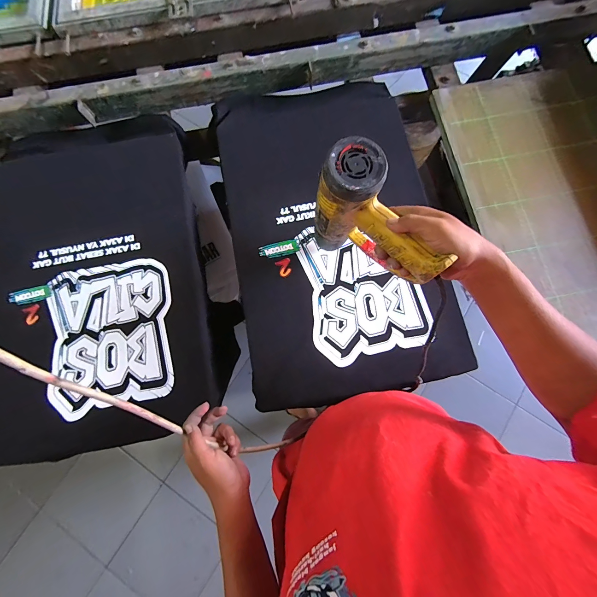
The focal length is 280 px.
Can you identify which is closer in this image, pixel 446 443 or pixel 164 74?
pixel 446 443

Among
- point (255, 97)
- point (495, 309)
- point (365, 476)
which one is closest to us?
point (365, 476)

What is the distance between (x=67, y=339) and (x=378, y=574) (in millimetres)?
597

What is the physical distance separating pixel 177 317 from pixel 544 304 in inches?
21.49

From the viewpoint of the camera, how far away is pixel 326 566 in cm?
22.9

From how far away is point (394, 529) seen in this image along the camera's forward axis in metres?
0.220

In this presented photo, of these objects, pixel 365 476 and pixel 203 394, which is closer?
pixel 365 476

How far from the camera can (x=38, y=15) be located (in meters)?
0.596

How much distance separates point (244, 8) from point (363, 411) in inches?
33.38

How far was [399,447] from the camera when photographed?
302 mm

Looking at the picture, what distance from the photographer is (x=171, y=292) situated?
0.544 m

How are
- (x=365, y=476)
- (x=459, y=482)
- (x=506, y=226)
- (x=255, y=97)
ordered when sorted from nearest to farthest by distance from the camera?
(x=459, y=482) < (x=365, y=476) < (x=506, y=226) < (x=255, y=97)

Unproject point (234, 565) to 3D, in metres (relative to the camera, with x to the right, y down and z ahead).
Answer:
(-0.077, 0.322, 0.342)

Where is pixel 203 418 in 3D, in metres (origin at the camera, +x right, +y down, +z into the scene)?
(-0.143, 0.182, 0.430)

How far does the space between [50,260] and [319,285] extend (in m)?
0.527

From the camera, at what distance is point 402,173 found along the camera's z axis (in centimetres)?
61.0

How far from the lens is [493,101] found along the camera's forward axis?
2.014 ft

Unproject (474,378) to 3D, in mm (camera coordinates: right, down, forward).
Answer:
(685, 311, 1104)

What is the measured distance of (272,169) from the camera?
1.975ft

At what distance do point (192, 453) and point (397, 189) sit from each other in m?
0.623

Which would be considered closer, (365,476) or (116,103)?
(365,476)

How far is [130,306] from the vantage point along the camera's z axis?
53.6cm

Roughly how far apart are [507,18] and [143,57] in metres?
0.802
